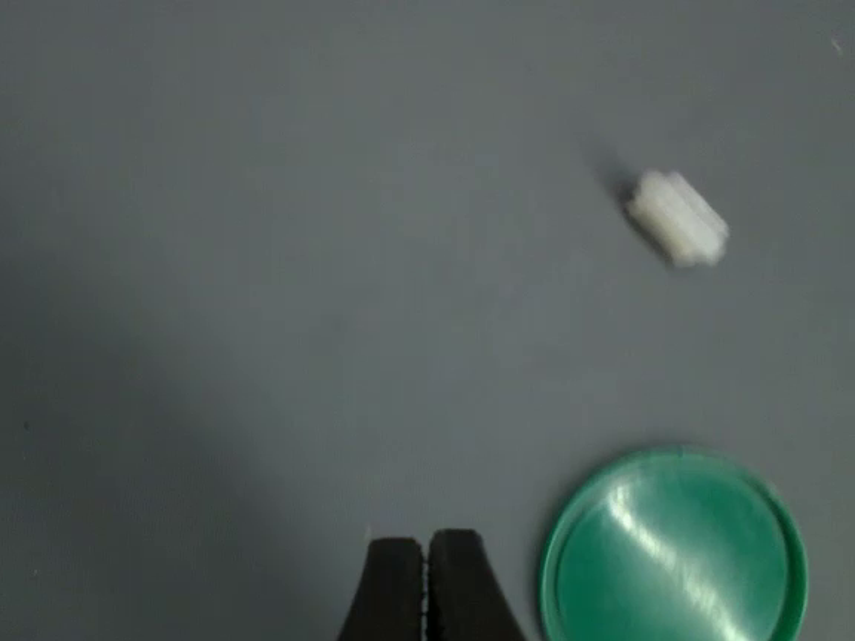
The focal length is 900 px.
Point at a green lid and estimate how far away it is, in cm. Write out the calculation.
Position in the image: (673, 574)
Edge pixels: (539, 580), (806, 580)
Size in the image = 806 - 539 = 267 px
Real size ≈ 8.7 cm
Depth = focal length · real size / size in the image = 900 · 8.7 / 267 = 29.3 cm
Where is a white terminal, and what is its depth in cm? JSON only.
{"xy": [679, 220], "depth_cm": 27.3}
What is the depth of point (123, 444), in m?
0.291
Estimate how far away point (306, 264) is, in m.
0.291
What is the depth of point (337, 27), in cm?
28.8
